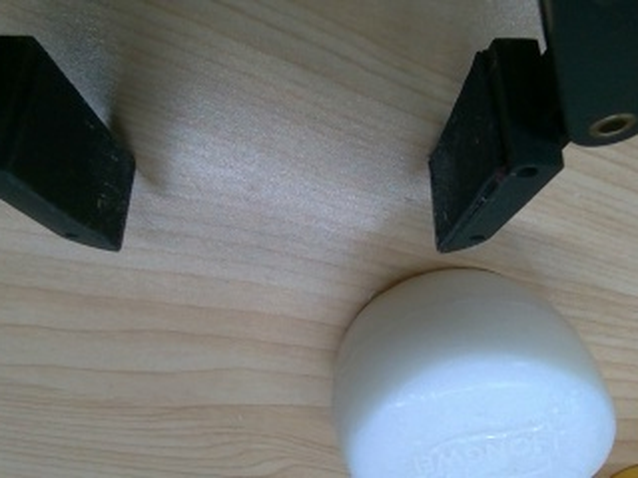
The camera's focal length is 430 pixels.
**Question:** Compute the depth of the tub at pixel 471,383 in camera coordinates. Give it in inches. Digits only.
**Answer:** 3.5

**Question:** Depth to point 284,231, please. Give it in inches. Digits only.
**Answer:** 4.5

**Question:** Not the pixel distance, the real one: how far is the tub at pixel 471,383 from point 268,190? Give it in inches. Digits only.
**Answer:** 2.5

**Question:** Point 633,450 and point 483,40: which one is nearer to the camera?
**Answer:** point 483,40

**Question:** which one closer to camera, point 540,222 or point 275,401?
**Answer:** point 540,222

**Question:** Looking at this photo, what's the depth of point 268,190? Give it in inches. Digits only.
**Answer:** 4.3

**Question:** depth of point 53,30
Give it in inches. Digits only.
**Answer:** 3.6

